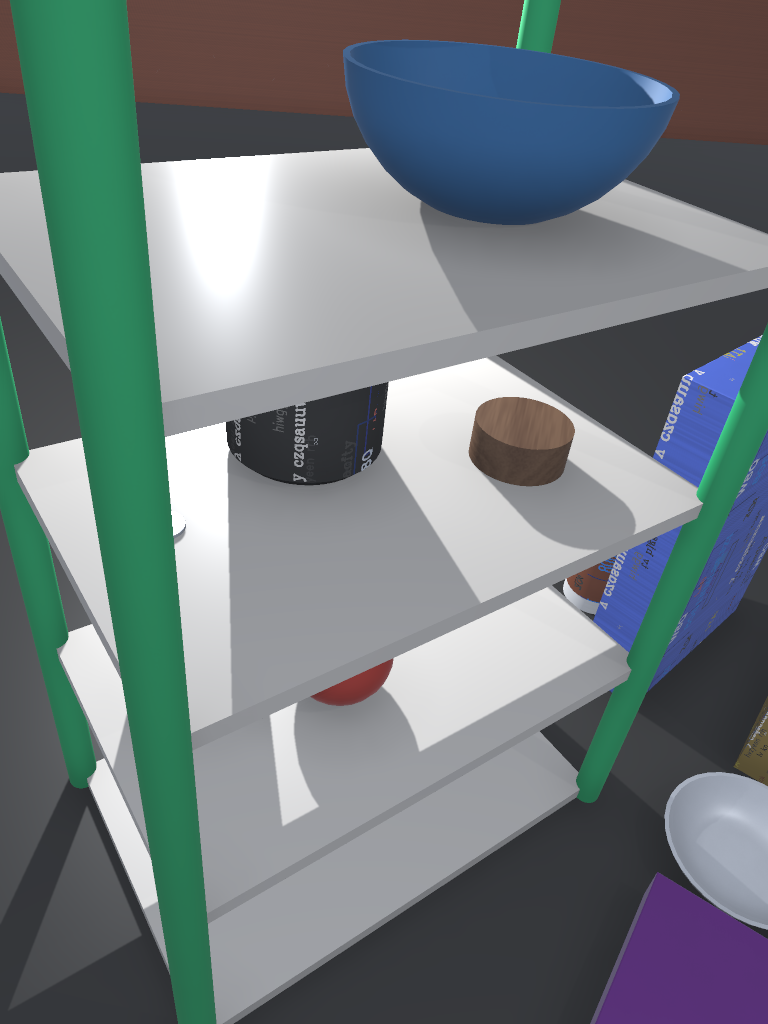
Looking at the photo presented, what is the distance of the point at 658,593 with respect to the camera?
0.474 metres

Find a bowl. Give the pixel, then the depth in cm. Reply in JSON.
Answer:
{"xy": [502, 137], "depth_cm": 28.4}

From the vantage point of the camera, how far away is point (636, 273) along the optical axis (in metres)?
0.307

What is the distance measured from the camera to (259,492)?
1.304 ft

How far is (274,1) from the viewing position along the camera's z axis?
215.9cm

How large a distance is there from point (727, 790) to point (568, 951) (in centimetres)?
18.2

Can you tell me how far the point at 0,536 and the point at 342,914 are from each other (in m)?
0.493

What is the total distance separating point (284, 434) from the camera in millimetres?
380

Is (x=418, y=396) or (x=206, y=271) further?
(x=418, y=396)

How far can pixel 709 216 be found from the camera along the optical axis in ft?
1.248

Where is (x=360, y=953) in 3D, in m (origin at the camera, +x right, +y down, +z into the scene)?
(-0.015, 0.277, 0.496)

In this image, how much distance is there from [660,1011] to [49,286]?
1.619ft

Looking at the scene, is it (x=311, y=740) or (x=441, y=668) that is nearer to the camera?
(x=311, y=740)

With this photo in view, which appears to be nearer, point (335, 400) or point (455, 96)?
point (455, 96)

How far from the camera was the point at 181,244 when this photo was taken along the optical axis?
0.938 feet

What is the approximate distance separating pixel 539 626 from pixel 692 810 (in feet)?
0.653

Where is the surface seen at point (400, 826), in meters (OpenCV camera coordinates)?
(0.012, 0.221, 0.555)

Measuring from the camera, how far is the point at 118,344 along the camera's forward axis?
173mm
